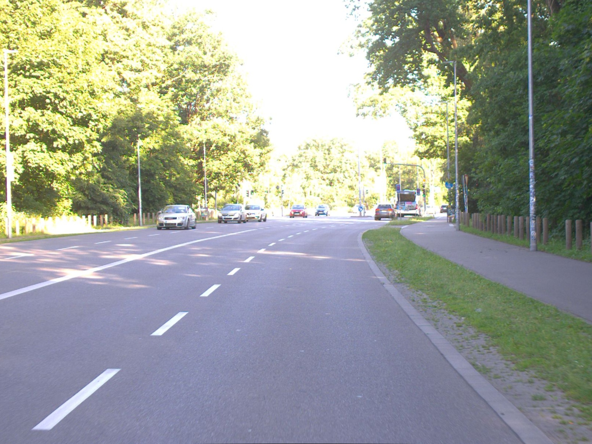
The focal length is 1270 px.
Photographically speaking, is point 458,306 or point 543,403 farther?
point 458,306

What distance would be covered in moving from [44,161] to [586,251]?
34546 mm

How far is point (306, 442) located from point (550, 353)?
493 centimetres

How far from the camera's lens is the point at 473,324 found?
1651cm

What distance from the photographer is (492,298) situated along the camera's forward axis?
784 inches

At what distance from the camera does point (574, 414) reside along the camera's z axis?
9.43 meters

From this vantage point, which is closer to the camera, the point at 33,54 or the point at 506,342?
the point at 506,342

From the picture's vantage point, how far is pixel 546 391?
10.5 metres

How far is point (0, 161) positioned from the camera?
62.0m

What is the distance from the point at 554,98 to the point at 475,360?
3075cm

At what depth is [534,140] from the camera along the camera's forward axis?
43.0m

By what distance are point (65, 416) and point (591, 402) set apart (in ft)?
12.9

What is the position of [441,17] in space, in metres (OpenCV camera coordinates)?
(7.75, -10.75, 67.13)

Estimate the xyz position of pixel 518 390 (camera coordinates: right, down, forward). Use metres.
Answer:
(1.88, 1.42, 10.72)

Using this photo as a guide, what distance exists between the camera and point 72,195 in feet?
252

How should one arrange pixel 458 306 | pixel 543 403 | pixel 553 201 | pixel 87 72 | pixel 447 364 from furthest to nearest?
pixel 87 72
pixel 553 201
pixel 458 306
pixel 447 364
pixel 543 403

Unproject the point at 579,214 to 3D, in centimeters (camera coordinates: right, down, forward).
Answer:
(862, -24, 3858)

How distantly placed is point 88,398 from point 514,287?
14532 mm

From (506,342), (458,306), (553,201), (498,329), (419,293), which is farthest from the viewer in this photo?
(553,201)

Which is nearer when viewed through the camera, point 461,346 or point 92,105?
point 461,346

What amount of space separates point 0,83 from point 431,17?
2249 cm

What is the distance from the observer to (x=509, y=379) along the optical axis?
447 inches

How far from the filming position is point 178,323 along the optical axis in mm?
16336
